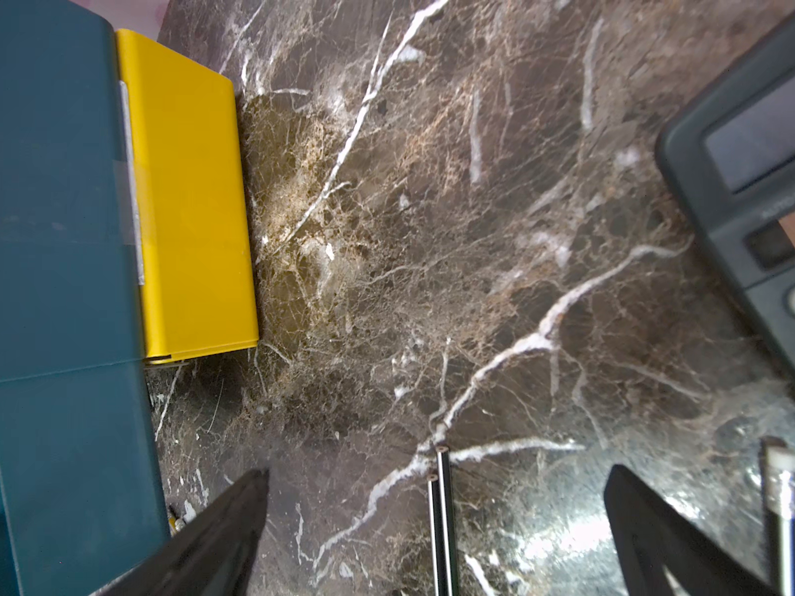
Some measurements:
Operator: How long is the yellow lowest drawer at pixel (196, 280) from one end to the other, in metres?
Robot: Roughly 0.206 m
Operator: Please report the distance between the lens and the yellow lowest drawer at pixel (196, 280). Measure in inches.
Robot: Roughly 8.9 in
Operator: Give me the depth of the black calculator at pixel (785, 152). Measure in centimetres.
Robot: Roughly 9.0 cm
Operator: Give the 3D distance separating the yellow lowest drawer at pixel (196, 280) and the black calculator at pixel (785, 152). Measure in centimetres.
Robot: Roughly 29.0 cm
